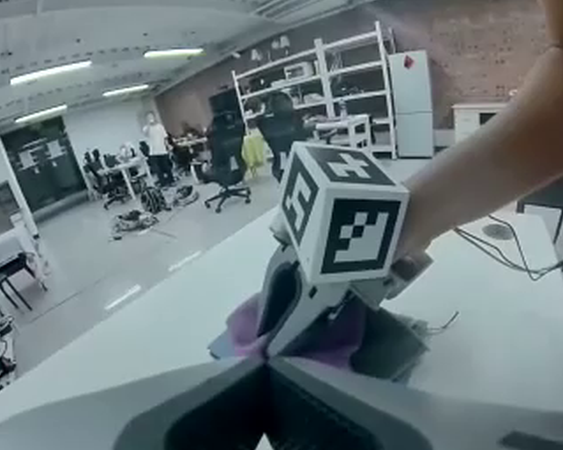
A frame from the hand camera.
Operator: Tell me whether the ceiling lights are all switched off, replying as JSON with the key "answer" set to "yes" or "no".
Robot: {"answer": "no"}
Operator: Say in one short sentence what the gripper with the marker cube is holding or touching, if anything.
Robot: It is touching a soft-looking purple item on the white table.
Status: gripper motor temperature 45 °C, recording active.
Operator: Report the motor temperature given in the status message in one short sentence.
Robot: The gripper motor temperature is 45 °C.
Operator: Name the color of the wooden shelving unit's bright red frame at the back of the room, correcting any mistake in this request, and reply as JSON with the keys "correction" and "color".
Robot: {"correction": "The shelving unit's frame is not bright red; it looks white.", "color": "white"}
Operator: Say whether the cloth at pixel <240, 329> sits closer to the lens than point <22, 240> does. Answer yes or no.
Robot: yes
